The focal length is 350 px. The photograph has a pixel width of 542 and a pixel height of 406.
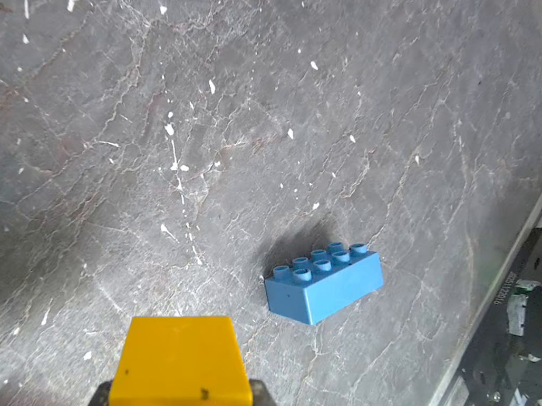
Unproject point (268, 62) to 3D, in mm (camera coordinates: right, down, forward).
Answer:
(-4, -81, 226)

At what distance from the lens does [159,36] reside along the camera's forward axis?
17.7 centimetres

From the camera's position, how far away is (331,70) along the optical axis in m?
0.264

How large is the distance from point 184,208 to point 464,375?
11.78 inches

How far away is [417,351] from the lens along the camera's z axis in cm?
31.4

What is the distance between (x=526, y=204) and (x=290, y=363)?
0.351 m

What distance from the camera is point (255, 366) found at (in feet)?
0.687

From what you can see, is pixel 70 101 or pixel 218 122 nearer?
pixel 70 101

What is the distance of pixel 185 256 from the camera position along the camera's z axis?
18.1cm

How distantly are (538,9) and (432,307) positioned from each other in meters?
0.422

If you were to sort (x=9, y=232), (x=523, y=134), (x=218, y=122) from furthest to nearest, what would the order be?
(x=523, y=134) > (x=218, y=122) > (x=9, y=232)

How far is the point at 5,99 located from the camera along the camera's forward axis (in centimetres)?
12.7

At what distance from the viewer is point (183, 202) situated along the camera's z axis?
18.2 centimetres

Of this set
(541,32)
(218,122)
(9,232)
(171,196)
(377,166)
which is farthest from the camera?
(541,32)

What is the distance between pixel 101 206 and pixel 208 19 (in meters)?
0.116

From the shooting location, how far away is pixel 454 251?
14.07 inches

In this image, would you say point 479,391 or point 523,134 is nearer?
point 479,391

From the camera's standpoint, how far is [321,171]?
25.2 centimetres

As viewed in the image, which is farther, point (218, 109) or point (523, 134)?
point (523, 134)

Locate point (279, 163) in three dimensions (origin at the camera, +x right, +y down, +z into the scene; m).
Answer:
(0.003, -0.023, 0.228)

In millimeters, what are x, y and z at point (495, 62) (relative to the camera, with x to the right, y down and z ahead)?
(216, -132, 428)

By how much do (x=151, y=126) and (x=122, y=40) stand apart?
4.2 centimetres

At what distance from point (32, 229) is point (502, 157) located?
441 mm
